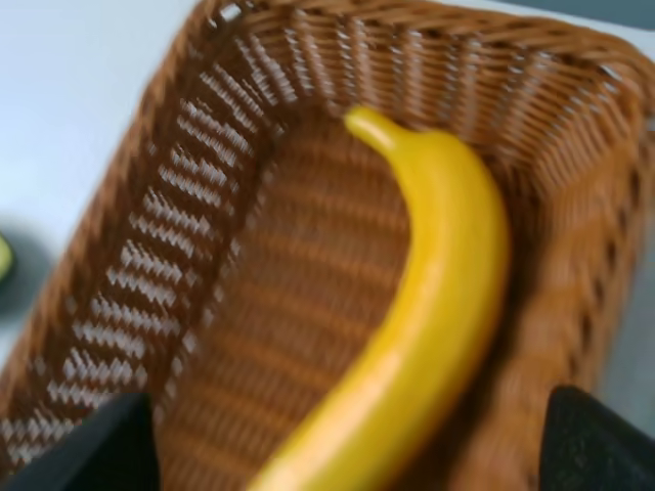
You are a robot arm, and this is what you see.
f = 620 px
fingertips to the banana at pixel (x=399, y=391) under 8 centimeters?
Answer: no
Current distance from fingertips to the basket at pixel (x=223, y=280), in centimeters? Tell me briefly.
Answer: The gap between the jaw tips and the basket at pixel (x=223, y=280) is about 19.5 centimeters.
